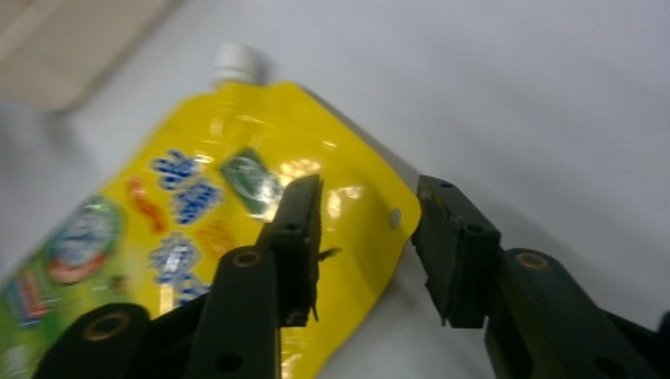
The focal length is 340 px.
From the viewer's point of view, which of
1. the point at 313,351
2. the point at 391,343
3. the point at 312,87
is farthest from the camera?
the point at 312,87

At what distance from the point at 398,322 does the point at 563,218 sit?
0.230 ft

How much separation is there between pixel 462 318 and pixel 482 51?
120mm

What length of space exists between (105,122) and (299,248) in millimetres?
198

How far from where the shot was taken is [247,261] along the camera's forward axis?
0.228 ft

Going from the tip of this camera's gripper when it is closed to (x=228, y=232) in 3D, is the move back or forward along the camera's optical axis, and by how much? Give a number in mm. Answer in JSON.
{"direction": "forward", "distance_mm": 30}

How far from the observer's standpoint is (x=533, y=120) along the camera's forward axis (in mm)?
135

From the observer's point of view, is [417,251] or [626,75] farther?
[626,75]

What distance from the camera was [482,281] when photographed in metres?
0.074

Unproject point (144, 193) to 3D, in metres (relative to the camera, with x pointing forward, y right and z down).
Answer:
(0.162, -0.090, 0.002)

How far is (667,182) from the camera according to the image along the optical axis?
0.380 ft

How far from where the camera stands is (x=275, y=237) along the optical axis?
7.3 cm

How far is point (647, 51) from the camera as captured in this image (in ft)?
0.425

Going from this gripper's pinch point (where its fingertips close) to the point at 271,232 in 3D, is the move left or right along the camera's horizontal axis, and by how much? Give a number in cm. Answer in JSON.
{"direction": "left", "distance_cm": 2.3}

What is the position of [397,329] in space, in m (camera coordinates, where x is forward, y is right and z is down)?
(0.128, 0.023, 0.052)

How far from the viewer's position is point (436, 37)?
0.158 metres

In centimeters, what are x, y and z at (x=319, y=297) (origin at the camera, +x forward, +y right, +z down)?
(10.4, -0.4, 3.3)

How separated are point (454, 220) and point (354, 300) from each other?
42mm

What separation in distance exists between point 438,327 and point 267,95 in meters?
0.123

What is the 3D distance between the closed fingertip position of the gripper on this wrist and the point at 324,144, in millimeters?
31

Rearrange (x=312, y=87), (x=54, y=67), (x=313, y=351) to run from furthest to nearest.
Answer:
(x=54, y=67)
(x=312, y=87)
(x=313, y=351)

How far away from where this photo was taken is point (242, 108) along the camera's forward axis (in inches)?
6.29

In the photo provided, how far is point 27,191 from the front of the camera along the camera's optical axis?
0.212 metres

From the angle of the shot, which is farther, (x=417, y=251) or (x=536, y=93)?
(x=536, y=93)

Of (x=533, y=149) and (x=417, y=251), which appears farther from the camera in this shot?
(x=533, y=149)

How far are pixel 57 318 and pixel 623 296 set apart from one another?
0.219 meters

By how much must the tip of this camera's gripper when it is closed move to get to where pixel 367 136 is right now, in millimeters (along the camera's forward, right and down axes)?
(42, 6, -30)
